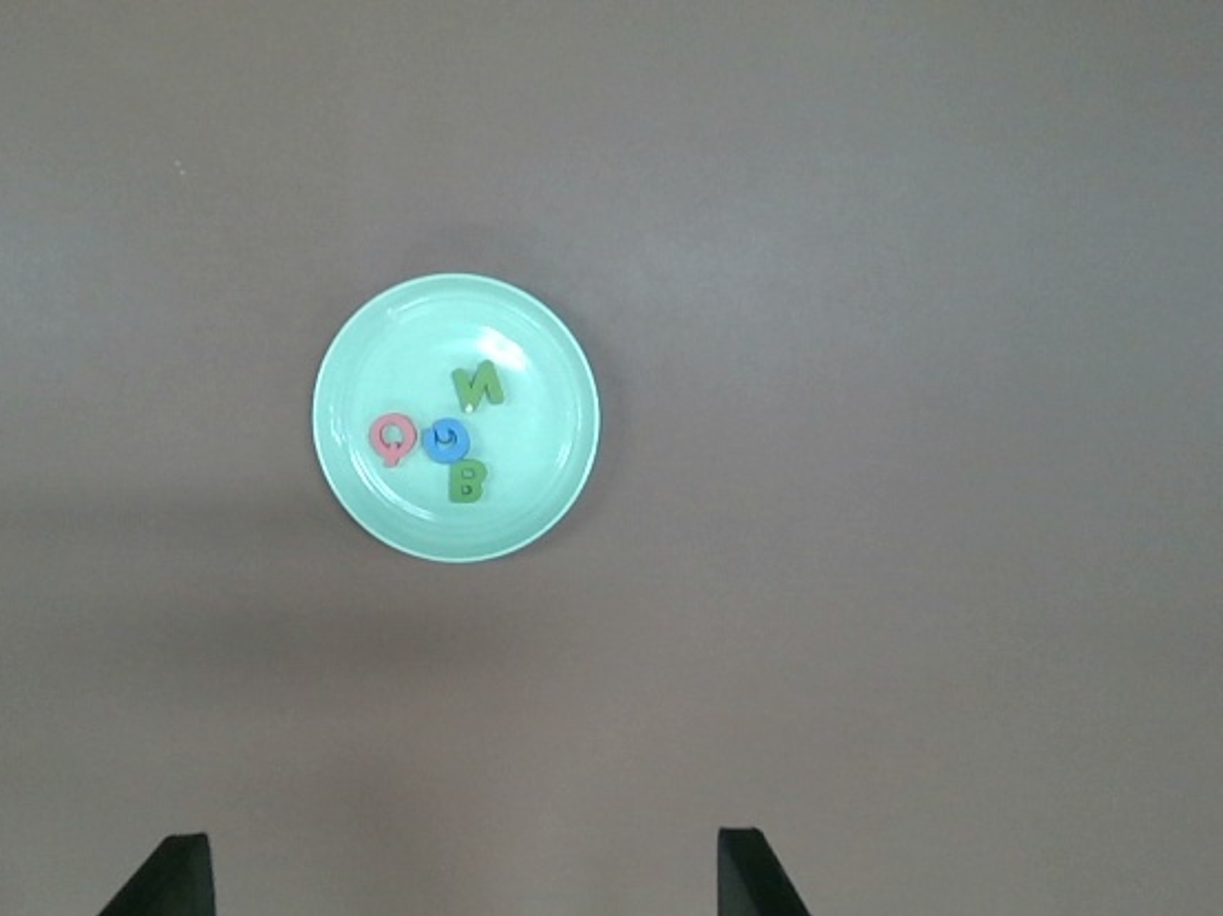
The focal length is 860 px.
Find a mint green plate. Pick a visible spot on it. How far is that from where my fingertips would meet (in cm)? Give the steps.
Where the fingertips would meet: pixel (464, 844), depth ≈ 16.4 cm
Mint green plate: pixel (455, 387), depth ≈ 60.8 cm
Ahead = object depth - fingertip depth = 60.8 - 16.4 = 44.4 cm
Right of the fingertips ≈ -3.6 cm
Down from the fingertips ≈ -16.3 cm
Straight-line distance = √(ahead² + right² + down²) = √(44.4² + (-3.6)² + (-16.3)²) = 47.4 cm
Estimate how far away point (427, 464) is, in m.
0.617
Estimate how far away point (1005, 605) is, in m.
0.630
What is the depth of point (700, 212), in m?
0.584
